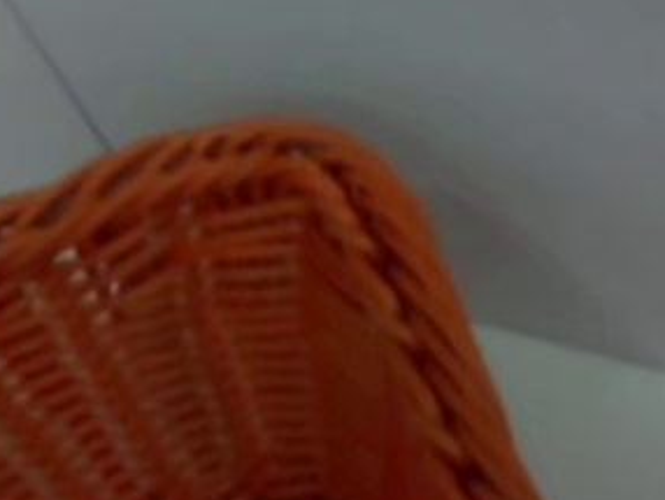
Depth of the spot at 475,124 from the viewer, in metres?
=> around 0.277 m
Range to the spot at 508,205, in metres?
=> around 0.297 m
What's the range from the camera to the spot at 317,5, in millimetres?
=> around 266 mm
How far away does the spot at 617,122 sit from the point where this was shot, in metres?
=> around 0.257 m
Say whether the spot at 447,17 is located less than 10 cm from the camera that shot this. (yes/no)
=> no
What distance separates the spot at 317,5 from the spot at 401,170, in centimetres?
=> around 4.8 cm
